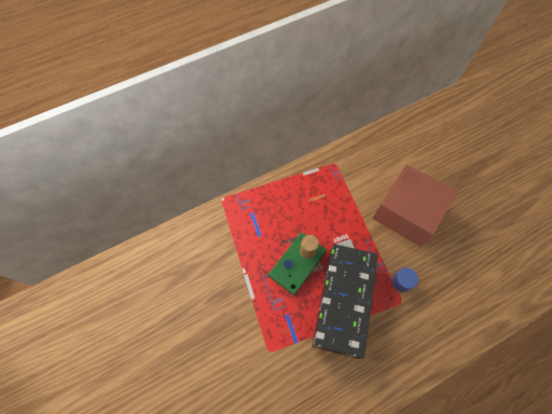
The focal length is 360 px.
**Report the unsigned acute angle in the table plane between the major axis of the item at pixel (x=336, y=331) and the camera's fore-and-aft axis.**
Roughly 16°.

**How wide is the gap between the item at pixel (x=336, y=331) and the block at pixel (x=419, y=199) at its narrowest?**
Roughly 9 cm.

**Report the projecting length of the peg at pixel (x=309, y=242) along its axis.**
Roughly 5 cm.

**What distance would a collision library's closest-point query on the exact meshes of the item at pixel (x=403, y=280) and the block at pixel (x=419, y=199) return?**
Roughly 7 cm.

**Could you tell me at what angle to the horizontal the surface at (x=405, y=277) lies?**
Roughly 0°.

